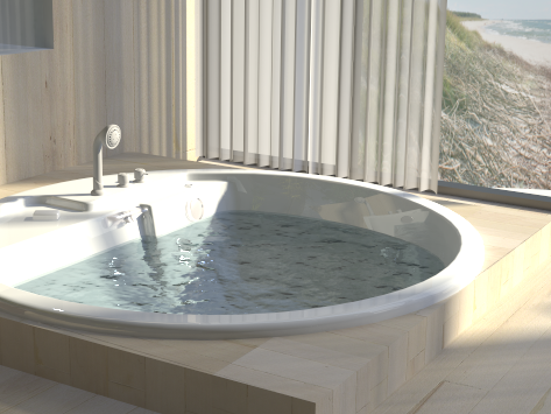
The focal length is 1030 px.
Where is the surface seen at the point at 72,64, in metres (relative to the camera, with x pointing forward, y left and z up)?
(3.97, 0.77, 0.54)

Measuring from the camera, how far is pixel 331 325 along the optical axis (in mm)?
2437

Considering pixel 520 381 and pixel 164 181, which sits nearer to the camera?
pixel 520 381

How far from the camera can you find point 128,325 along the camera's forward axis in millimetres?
2391

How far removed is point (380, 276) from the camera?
3.14 m

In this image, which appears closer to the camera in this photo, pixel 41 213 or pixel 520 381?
pixel 520 381

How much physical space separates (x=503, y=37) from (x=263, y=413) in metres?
12.0

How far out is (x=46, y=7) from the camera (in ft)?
12.6

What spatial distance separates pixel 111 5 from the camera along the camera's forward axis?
161 inches

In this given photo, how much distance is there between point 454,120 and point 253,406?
39.4 ft

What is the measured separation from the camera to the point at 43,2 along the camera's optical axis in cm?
384

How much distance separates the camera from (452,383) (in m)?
2.46

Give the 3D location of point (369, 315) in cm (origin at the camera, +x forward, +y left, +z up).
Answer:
(248, -23, -26)

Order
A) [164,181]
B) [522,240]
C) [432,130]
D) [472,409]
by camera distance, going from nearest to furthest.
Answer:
[472,409], [522,240], [164,181], [432,130]

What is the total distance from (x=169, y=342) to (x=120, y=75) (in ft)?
6.80

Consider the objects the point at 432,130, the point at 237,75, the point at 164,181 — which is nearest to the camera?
the point at 164,181

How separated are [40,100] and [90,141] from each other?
332 mm

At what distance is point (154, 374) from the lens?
2.28 m

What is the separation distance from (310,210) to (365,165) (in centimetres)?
53

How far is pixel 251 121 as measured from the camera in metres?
4.51

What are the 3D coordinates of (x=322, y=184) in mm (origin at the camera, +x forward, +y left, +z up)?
(3763, -171, 81)

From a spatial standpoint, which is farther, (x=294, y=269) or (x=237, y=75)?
(x=237, y=75)

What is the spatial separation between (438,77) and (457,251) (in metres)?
1.16
